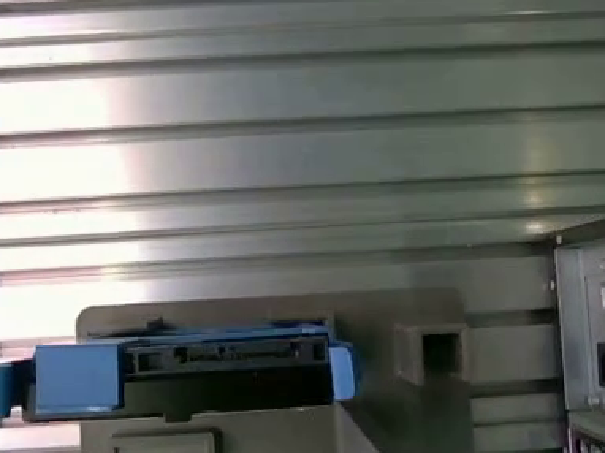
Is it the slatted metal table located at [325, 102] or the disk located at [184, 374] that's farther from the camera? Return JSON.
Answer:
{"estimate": "slatted metal table"}
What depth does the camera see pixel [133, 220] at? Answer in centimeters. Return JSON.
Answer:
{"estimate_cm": 35.6}
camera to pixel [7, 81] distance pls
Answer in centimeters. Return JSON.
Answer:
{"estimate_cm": 36.4}
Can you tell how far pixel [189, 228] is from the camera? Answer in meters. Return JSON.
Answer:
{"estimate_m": 0.357}
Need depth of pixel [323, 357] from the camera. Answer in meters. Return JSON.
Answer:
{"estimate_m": 0.202}
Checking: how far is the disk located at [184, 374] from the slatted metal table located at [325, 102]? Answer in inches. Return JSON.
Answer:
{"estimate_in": 8.5}
